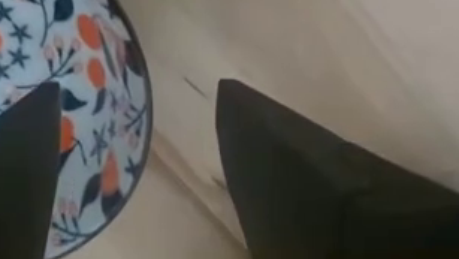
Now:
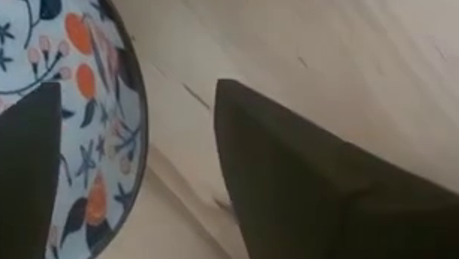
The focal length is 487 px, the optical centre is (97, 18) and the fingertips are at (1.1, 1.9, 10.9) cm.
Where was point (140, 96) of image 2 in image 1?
[145, 80]
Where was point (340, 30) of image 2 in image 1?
[319, 24]
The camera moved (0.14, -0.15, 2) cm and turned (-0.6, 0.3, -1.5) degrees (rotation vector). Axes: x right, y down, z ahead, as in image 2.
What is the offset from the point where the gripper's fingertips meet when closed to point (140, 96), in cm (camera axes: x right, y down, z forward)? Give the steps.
In image 1: (145, 80)
Lens distortion: small
With the camera's turn undone = (145, 80) rotated by (0.6, -0.3, 1.5) degrees = (141, 76)
Shift in y = 76 - 96 = -20 px
Pixels from centre = 76 - 18 = 58 px
Depth = (focal length * move down - pixels from centre * move ahead) / shift = (487 * (-0.15) - 58 * 2) / (-20) = (-73.05 - 116) / (-20) = -189.05 / (-20) = 9.5 cm
Right of the camera = (x - centre x) * depth / focal length = (140 - 97) * 9.5 / 487 = 0.8 cm
Down from the camera = (y - centre y) * depth / focal length = (96 - 18) * 9.5 / 487 = 1.5 cm
Offset = (right, down, depth) - fingertips = (0.8, 1.5, 9.5) - (1.1, 1.9, 10.9) = (-0.3, -0.4, -1.4) cm
Between the fingers? yes
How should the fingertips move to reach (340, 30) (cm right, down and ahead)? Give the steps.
In image 1: (319, 24)
Lens distortion: small
With the camera's turn undone = (319, 24) rotated by (0.6, -0.3, 1.5) degrees = (316, 25)
Shift in x = 316 - 340 = -24 px
Pixels from centre = 316 - 97 = 219 px
Depth = (focal length * move right - pixels from centre * move ahead) / shift = (487 * 0.14 - 219 * 2) / (-24) = (68.18 - 438) / (-24) = -369.82 / (-24) = 15.4 cm
Right of the camera = (x - centre x) * depth / focal length = (340 - 97) * 15.4 / 487 = 7.7 cm
Down from the camera = (y - centre y) * depth / focal length = (30 - 18) * 15.4 / 487 = 0.4 cm
Offset = (right, down, depth) - fingertips = (7.7, 0.4, 15.4) - (1.1, 1.9, 10.9) = (6.6, -1.5, 4.5) cm
Between the fingers? no
